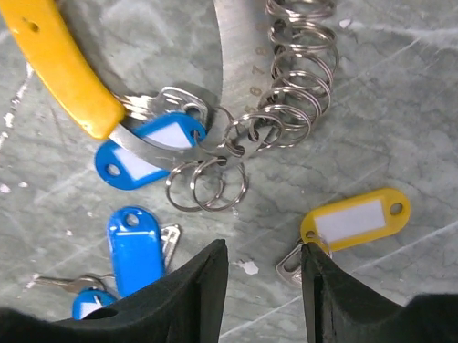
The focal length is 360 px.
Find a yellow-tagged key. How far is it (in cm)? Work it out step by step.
Position in the image: (358, 219)
Edge pixels: (301, 236), (411, 205)
Size in the image = sqrt((411 - 301)**2 + (236 - 205)**2) = 114 px
Physical size ~ 5.0 cm
Depth = focal length * physical size / size in the image = 360 * 5.0 / 114 = 15.8 cm
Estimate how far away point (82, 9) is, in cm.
12.4
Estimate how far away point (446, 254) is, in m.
0.169
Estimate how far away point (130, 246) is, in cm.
15.8
